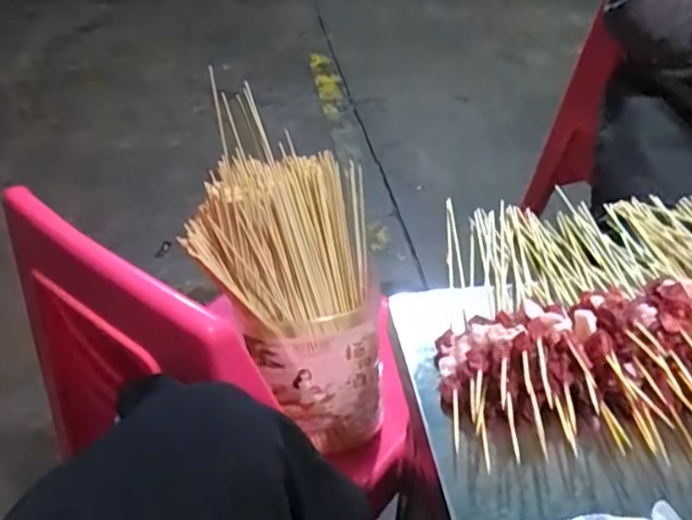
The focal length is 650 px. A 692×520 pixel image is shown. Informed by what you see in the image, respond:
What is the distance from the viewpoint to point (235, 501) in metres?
0.39

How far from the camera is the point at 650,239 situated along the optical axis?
62.0cm

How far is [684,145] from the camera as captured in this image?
90.1 centimetres

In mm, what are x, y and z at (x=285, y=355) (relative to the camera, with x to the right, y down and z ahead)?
(-57, 90, 611)

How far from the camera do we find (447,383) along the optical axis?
476 millimetres

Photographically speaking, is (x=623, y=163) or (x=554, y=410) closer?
(x=554, y=410)

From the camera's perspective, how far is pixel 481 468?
0.43 meters

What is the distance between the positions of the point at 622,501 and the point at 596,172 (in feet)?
2.10

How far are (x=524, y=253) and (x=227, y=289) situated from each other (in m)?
0.27

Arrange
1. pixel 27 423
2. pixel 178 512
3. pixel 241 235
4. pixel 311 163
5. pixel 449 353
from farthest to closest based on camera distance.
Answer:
1. pixel 27 423
2. pixel 311 163
3. pixel 241 235
4. pixel 449 353
5. pixel 178 512

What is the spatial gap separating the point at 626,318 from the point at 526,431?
108mm

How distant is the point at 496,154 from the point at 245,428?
1553 millimetres

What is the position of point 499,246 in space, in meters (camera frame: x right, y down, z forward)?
(0.141, -0.013, 0.591)

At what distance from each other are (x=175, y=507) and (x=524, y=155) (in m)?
1.63

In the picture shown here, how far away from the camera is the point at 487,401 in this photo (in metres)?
0.46

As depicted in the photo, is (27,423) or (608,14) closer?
(608,14)

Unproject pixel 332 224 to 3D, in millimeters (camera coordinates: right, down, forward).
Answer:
(-13, -36, 658)

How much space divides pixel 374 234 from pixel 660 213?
2.843 ft

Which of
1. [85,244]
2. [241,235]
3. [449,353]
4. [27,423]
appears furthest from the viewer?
[27,423]

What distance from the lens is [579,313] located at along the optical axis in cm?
47.8

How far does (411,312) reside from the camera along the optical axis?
59.8cm

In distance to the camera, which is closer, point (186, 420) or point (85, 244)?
point (186, 420)

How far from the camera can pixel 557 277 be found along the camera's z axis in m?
0.58
